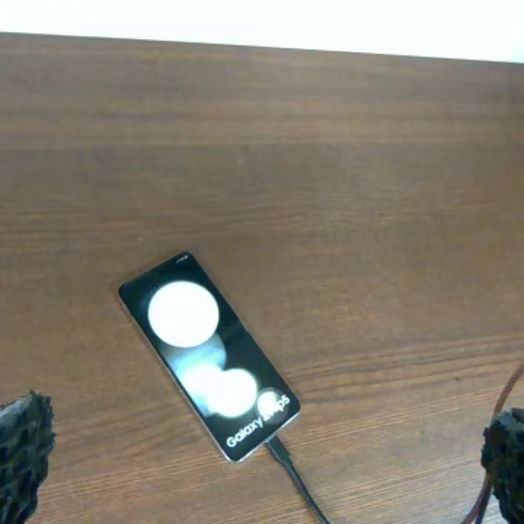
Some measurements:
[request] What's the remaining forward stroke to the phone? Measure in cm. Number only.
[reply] 22.1
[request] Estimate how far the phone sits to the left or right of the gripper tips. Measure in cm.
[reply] left: 3.8
